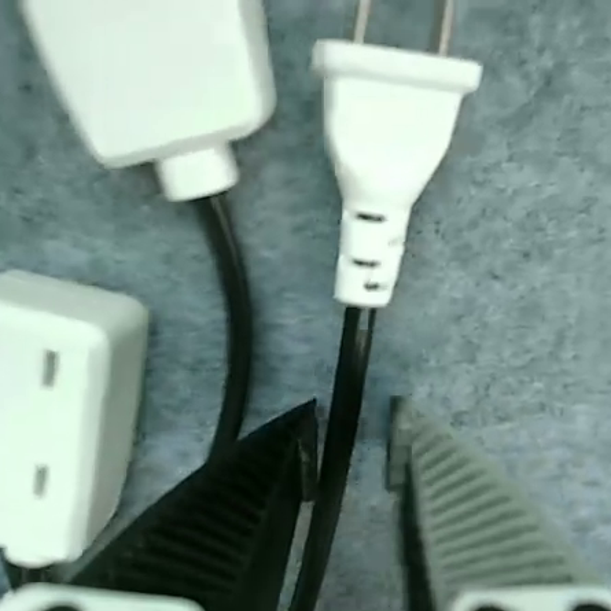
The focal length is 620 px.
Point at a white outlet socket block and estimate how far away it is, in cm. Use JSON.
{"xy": [32, 405], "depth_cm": 10.4}
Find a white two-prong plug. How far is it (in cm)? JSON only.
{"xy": [390, 131], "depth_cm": 9.1}
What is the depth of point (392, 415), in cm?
11.5
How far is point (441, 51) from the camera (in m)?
0.094
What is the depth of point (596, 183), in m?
0.098
